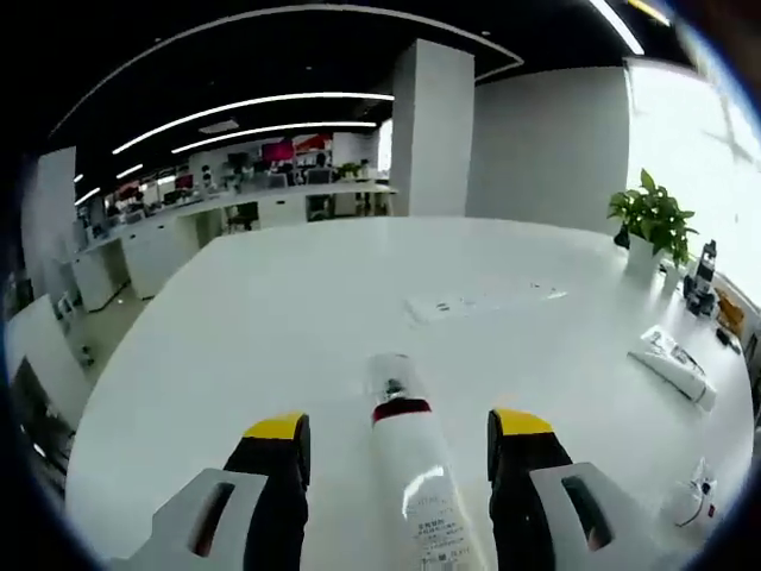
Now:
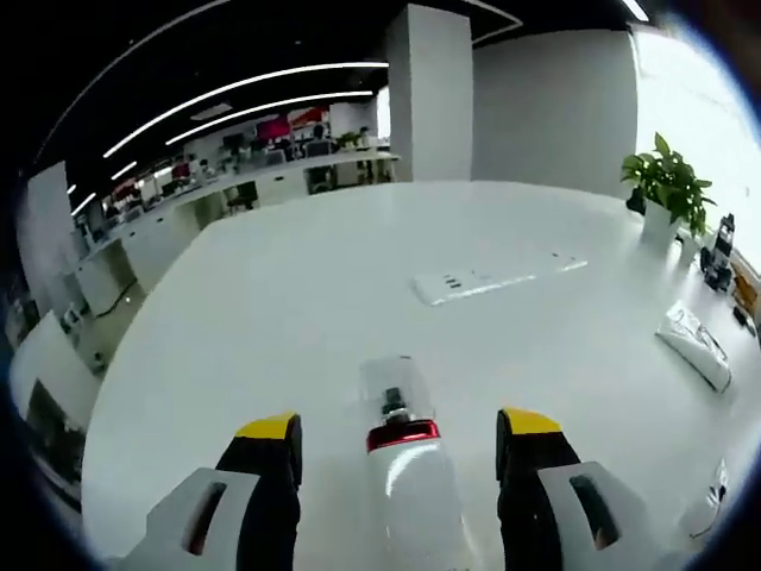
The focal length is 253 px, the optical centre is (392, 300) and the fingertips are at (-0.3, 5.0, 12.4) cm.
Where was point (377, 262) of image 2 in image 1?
[375, 285]
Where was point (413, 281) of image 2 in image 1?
[407, 304]
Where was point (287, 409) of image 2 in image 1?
[293, 409]
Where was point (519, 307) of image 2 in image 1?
[504, 328]
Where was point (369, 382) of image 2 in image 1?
[373, 376]
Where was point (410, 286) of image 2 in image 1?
[405, 308]
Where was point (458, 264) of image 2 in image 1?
[449, 291]
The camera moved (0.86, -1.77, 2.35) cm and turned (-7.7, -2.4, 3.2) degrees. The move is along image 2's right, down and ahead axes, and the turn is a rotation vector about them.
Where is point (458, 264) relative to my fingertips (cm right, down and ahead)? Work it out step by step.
Match in image 1: (449, 291)
Lens distortion: small
Without the rotation = (449, 291) rotated by (7.7, 2.4, -3.2) degrees = (460, 253)
Shift in y = 253 - 264 = -11 px
Pixels from centre = 253 - 300 = -47 px
Depth = (focal length * move down - pixels from centre * move ahead) / shift = (253 * (-1.77) - (-47) * 2.35) / (-11) = (-447.81 - (-110.45)) / (-11) = -337.36 / (-11) = 30.7 cm
Right of the camera: about 8.2 cm
Down from the camera: about -4.5 cm
Offset = (right, down, depth) - fingertips = (8.2, -4.5, 30.7) - (-0.3, 5.0, 12.4) = (8.5, -9.5, 18.3) cm
Between the fingers? no
